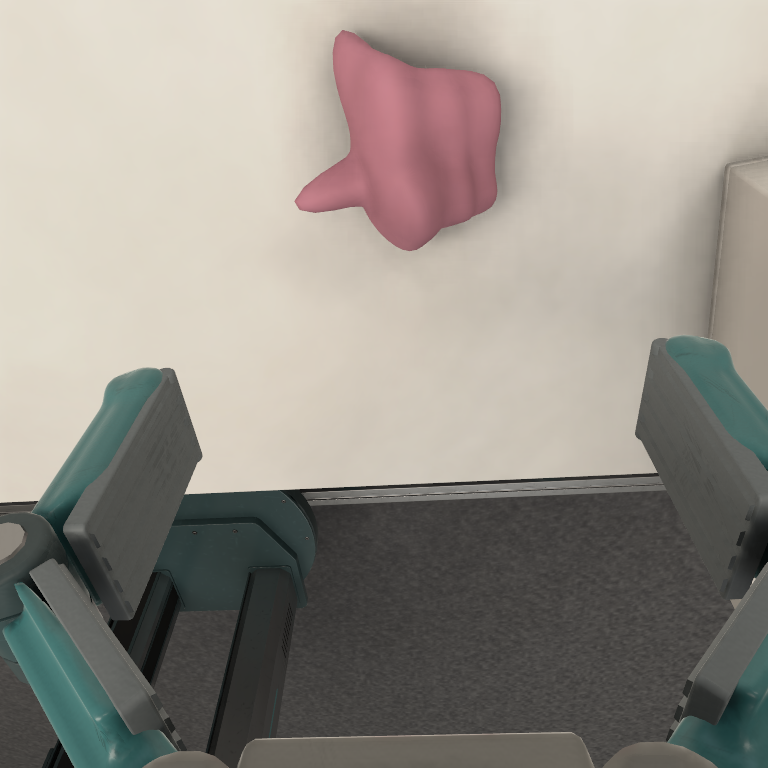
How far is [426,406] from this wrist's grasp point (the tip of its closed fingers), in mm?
278

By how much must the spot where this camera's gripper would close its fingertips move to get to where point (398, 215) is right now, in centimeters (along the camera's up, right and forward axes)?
(7.1, 0.0, 11.9)

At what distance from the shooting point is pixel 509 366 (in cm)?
39.4

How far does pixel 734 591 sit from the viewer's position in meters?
0.102

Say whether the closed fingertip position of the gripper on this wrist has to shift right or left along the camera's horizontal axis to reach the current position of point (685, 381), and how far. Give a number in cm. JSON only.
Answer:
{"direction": "right", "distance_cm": 4.8}

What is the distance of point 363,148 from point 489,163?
0.062 meters

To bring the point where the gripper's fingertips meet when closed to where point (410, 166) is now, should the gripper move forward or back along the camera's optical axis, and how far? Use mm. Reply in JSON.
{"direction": "forward", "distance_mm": 112}

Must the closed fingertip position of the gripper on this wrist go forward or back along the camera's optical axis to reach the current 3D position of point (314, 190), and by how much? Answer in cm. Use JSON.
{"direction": "forward", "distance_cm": 12.5}

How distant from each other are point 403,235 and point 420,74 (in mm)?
62

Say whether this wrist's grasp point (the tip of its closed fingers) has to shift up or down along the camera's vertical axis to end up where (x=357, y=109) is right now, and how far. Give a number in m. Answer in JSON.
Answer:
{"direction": "up", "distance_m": 0.114}

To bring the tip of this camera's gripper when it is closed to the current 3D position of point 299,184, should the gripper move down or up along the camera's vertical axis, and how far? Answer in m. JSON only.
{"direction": "up", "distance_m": 0.107}

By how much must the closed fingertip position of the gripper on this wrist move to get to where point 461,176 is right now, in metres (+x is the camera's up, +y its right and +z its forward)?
(0.091, 0.027, 0.134)

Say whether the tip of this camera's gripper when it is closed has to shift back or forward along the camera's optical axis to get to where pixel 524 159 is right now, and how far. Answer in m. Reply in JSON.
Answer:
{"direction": "forward", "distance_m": 0.184}

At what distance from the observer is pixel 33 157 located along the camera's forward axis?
0.326 m

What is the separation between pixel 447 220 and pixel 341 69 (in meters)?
0.076

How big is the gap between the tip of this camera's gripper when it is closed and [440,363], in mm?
259

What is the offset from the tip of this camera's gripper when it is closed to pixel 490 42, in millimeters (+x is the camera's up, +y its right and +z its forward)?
(159, 43, 154)

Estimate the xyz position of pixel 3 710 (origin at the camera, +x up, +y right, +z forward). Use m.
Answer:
(-1.078, -1.257, 2.099)

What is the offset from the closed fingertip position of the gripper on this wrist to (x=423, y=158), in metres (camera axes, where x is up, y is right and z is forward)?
(0.093, 0.010, 0.118)

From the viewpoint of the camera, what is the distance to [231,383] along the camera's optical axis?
406 mm
